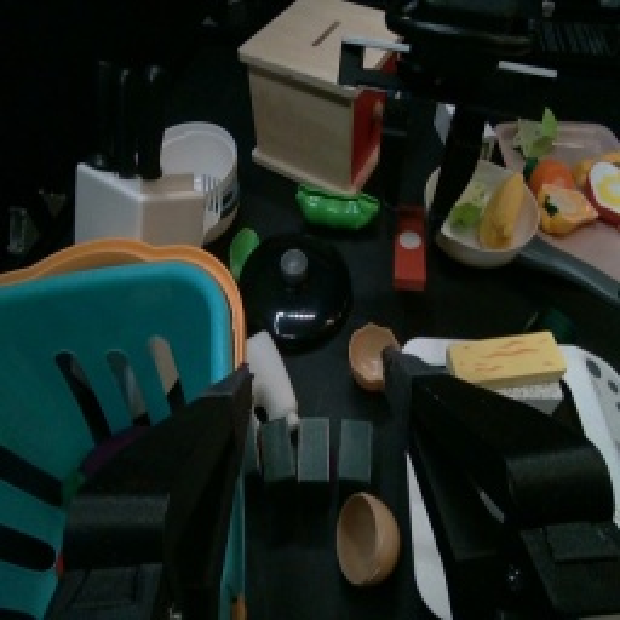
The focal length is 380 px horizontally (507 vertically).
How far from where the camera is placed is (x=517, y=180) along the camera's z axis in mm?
428

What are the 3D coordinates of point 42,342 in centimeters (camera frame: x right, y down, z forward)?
(-16.8, 1.4, 23.5)

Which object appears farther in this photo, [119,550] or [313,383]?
[313,383]

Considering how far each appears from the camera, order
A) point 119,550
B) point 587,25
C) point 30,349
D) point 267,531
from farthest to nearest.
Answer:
point 587,25
point 267,531
point 30,349
point 119,550

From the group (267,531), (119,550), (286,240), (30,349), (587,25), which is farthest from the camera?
(587,25)

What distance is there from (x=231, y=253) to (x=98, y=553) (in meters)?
0.343

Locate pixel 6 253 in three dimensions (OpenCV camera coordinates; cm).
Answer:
(-30.7, -4.5, 37.8)

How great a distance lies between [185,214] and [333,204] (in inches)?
7.32

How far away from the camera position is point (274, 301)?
0.363m

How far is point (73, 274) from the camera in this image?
0.224 metres

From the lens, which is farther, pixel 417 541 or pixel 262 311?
pixel 262 311

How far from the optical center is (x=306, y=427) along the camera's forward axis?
10.88 inches

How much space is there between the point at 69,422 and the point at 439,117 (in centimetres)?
51.5

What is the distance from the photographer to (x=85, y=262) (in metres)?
0.237

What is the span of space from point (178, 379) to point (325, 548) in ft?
0.468

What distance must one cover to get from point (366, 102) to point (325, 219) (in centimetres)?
11.0

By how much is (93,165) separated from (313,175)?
265 millimetres

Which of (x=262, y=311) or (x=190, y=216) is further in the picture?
(x=262, y=311)

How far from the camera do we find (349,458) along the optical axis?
0.265 meters

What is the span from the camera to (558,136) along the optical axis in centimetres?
55.4

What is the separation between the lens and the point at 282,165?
19.18 inches

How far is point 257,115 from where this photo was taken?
46.7 centimetres

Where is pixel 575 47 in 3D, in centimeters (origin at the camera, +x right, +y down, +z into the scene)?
(50.9, -38.5, 72.6)
